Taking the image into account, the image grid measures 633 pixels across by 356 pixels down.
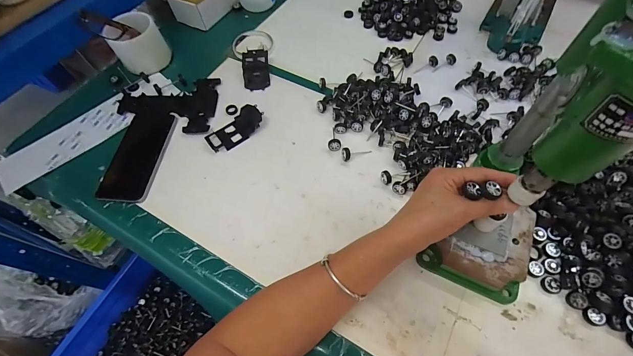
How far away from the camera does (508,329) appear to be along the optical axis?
33.4 centimetres

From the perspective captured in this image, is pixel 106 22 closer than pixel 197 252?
No

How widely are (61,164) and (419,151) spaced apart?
56.1 cm

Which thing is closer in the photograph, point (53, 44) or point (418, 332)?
point (418, 332)

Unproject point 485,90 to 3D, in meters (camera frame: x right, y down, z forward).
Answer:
(0.288, -0.149, 0.502)

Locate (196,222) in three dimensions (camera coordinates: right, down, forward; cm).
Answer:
(-16.6, 6.2, 41.6)

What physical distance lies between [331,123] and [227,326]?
13.01 inches

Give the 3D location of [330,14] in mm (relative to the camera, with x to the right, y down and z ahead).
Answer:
(32, -355, 646)

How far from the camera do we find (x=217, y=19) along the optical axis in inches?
25.41

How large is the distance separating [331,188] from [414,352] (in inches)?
8.85

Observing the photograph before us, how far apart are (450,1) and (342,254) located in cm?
60.7

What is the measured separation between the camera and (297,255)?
393 millimetres

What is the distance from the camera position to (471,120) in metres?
0.470

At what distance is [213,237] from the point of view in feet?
1.324

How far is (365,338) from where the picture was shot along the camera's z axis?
336mm

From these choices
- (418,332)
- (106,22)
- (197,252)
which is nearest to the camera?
(418,332)

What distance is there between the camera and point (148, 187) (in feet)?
1.461

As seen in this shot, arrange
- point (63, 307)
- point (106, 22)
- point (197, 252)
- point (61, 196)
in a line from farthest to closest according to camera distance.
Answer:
point (63, 307), point (106, 22), point (61, 196), point (197, 252)

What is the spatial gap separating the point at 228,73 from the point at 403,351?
52.2 cm

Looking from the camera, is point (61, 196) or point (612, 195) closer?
point (612, 195)

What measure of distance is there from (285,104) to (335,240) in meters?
0.260

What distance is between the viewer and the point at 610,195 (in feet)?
1.200

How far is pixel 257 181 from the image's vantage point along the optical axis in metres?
0.453
